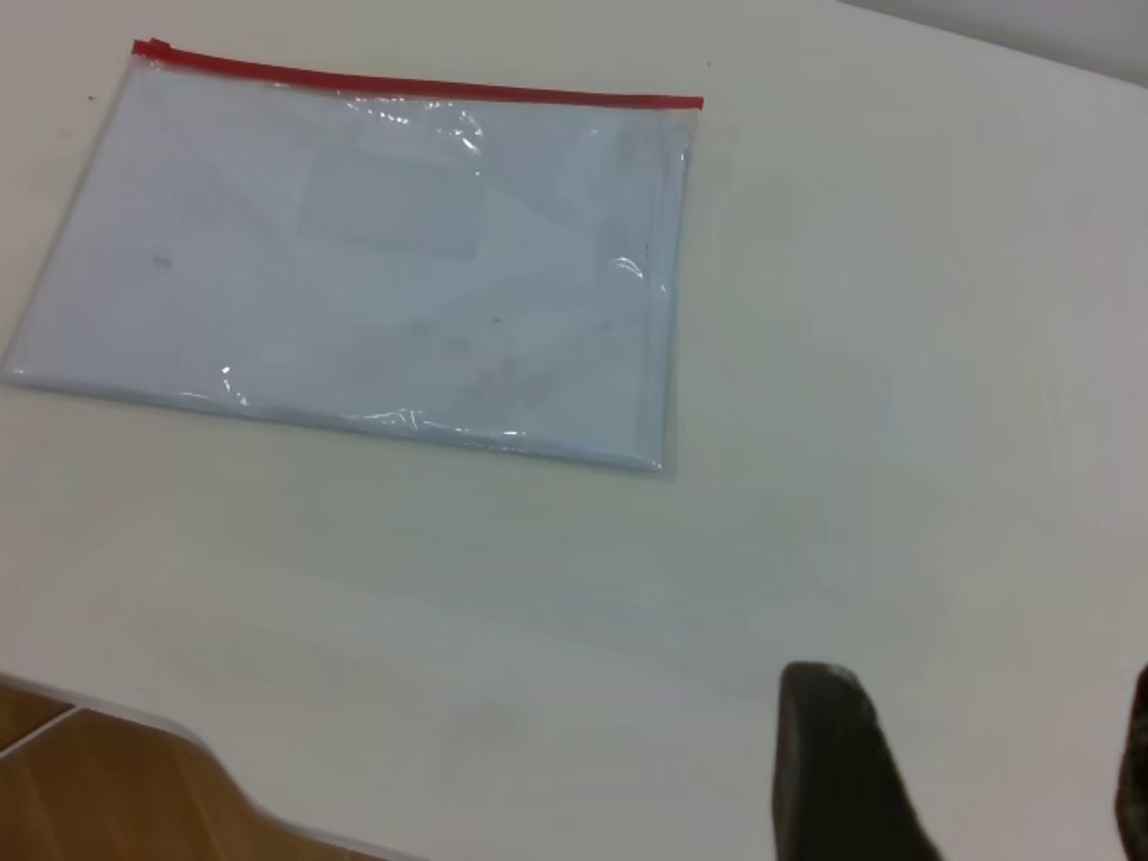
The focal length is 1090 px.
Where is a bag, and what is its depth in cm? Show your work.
Position in the image: (359, 269)
Edge pixels: (65, 220), (673, 285)
Size in pixels = √((673 - 65)² + (285 - 220)²) = 611 px
True size ≈ 31.4 cm
Depth = focal length × true size / size in pixels = 1090 × 31.4 / 611 = 56.0 cm
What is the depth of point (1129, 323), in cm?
60.2
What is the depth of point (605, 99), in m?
0.642
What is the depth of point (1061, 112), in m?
0.681
